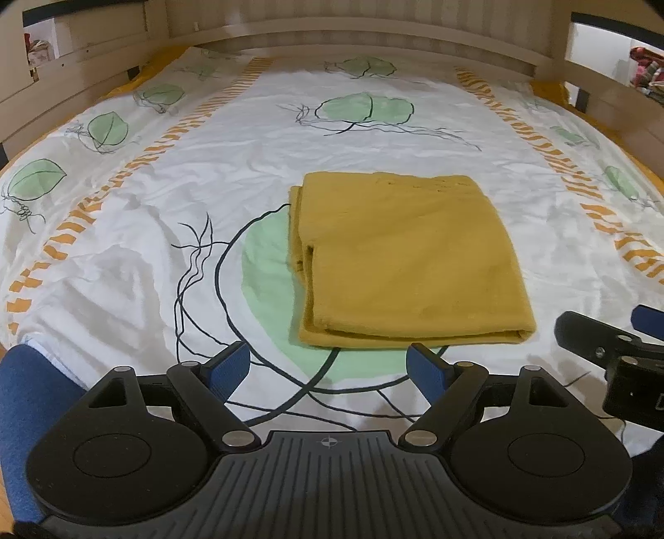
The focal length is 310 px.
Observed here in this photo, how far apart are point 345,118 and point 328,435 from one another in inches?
26.14

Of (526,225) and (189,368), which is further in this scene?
(526,225)

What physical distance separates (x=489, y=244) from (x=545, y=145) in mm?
531

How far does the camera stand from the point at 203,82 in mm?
841

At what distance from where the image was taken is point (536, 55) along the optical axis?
908 mm

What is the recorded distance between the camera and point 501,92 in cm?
81.8

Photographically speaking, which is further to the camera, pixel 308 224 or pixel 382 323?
pixel 308 224

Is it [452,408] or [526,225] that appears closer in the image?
[452,408]

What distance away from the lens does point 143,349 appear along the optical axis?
21.0 cm

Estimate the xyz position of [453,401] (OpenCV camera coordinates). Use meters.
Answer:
(0.034, 0.034, 0.074)

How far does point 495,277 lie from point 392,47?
131.4cm

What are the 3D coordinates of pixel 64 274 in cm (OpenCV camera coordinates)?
(-30.8, -0.4, 26.3)

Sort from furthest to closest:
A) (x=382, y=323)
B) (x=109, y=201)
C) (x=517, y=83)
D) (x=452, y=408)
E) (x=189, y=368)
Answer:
(x=517, y=83), (x=109, y=201), (x=382, y=323), (x=189, y=368), (x=452, y=408)

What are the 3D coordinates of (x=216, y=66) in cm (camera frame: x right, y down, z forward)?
(-43.5, -82.5, 93.8)

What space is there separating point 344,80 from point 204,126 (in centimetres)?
51.3

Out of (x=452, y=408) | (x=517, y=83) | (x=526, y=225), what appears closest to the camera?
(x=452, y=408)

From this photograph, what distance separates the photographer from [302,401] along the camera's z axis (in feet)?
0.663

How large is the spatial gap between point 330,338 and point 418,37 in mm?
1433

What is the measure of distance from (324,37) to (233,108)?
2.580 ft

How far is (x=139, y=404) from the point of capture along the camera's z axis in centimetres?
6.6

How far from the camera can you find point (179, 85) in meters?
0.783

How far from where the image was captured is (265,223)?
332mm

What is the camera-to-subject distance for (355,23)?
3.236 feet
